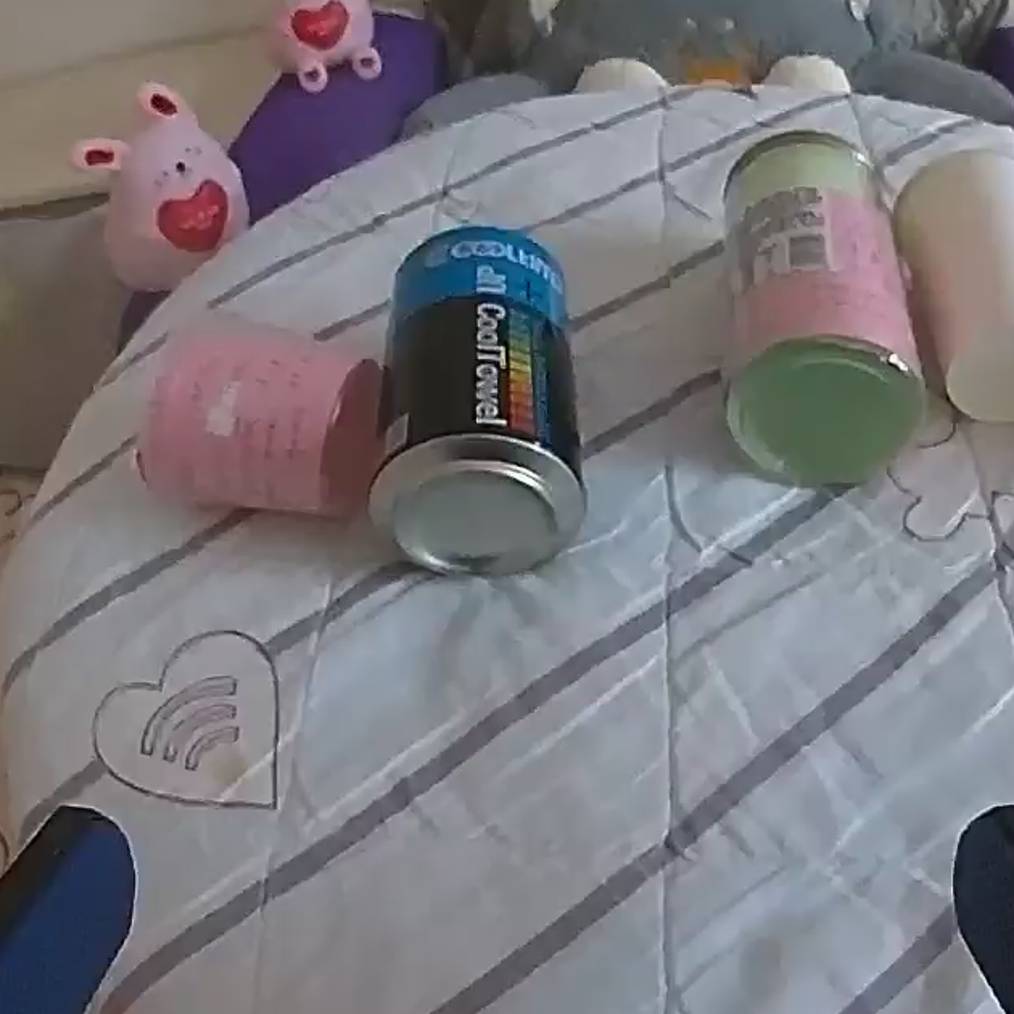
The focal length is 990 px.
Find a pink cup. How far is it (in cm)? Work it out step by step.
Location: (258, 419)
Edge pixels: (248, 508), (281, 330)
Size in the image = sqrt((281 - 248)^2 + (508 - 330)^2) = 181 px
Real size ≈ 6.0 cm
Distance = focal length * real size / size in the image = 990 * 6.0 / 181 = 32.8 cm
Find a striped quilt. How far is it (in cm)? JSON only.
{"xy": [544, 963], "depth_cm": 23.3}
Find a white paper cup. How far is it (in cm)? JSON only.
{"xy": [982, 243], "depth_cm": 31.6}
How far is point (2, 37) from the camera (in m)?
1.32
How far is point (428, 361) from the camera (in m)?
0.30
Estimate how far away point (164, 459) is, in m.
0.31
